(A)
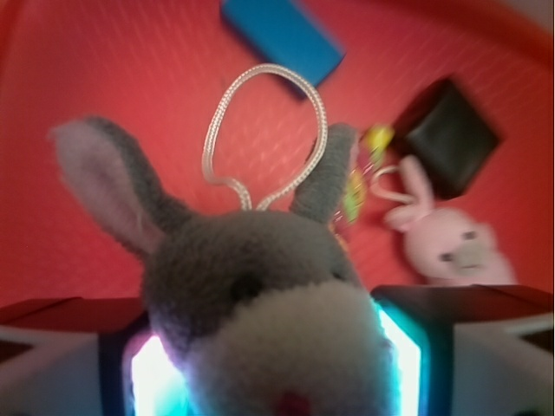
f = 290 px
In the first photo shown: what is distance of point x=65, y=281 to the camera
154mm.

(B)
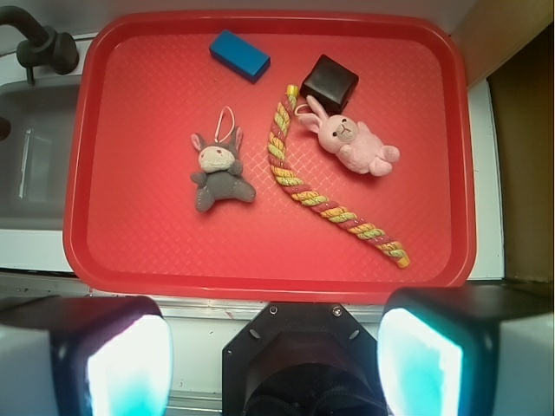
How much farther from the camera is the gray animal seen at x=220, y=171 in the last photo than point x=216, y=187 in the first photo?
108mm.

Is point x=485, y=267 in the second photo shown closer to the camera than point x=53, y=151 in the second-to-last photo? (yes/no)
No.

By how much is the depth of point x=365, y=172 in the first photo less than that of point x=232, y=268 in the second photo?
136mm.

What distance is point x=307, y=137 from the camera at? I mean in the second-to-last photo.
154mm.

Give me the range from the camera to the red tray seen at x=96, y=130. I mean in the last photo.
300mm.

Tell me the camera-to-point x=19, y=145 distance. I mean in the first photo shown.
143mm.

